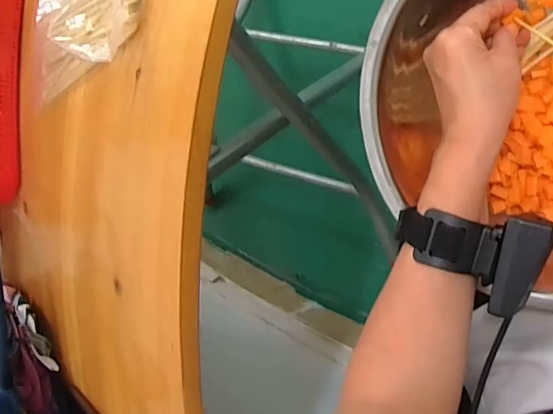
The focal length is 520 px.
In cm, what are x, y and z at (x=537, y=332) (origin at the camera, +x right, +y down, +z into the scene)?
(18.8, 10.3, 35.4)

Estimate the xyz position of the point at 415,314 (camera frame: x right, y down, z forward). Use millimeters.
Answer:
(82, 68, 313)

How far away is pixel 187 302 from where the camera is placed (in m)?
0.354

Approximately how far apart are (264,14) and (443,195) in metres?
0.959

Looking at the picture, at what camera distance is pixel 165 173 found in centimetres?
33.8

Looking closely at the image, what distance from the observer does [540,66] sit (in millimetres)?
358

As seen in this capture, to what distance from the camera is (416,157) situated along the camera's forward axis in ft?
1.290

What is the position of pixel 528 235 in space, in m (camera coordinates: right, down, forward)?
(0.154, 0.021, 0.295)

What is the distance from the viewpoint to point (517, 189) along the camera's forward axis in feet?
1.240

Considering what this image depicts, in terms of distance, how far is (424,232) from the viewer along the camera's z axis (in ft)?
1.037

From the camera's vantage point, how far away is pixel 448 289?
31.4 centimetres

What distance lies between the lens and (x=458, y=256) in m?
0.309

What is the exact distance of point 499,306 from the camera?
1.034ft
